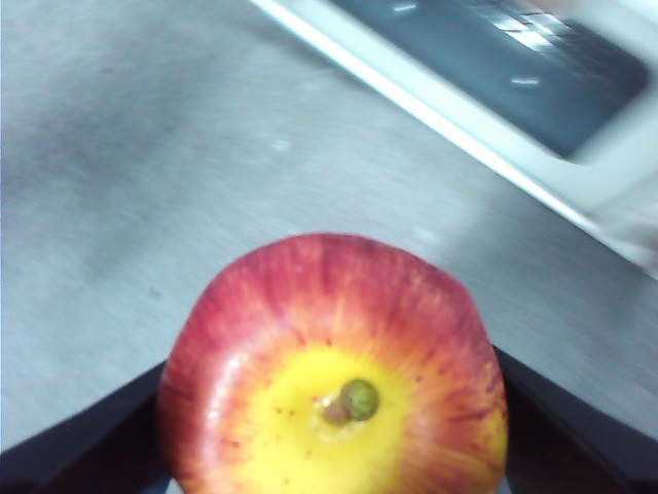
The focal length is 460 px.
how far r the fingers from the apple at <334, 387>
[a] 3.2 centimetres
[b] 4.6 centimetres
b
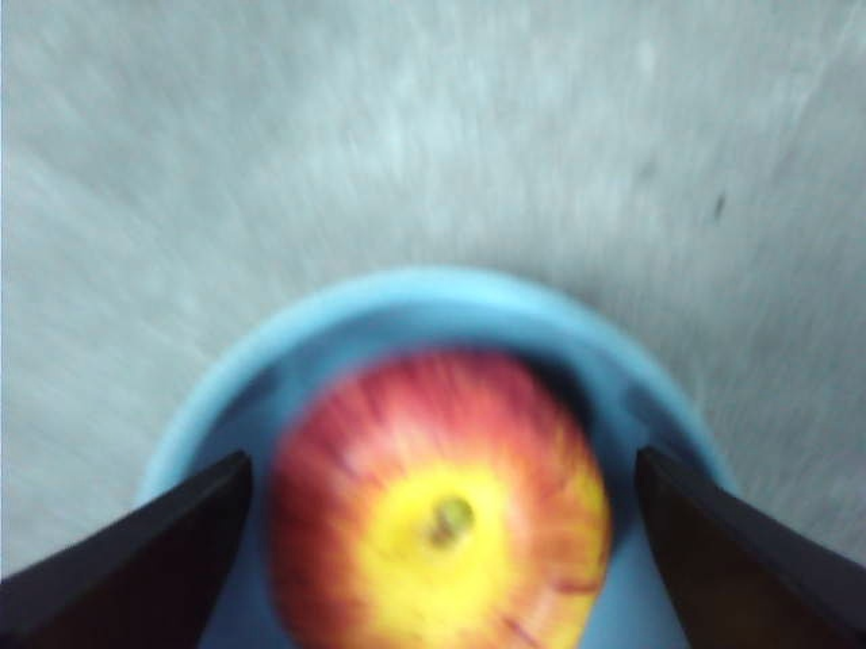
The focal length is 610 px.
how far r the fingers from the blue bowl at <406, 317>
[a] 5.5 centimetres
[b] 3.5 centimetres
b
